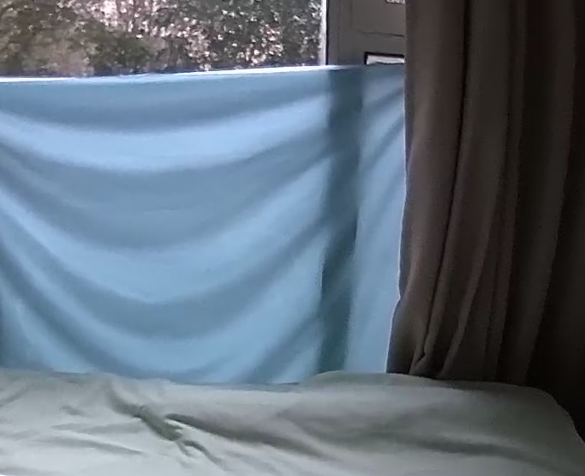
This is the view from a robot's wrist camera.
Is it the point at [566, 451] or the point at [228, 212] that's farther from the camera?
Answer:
the point at [228, 212]
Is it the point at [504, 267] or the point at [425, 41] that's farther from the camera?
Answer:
the point at [504, 267]
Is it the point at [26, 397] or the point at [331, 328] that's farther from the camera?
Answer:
the point at [331, 328]
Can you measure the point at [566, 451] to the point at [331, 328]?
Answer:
618 mm
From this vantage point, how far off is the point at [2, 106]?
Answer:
1081 mm
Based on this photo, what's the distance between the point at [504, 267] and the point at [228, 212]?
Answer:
596 mm
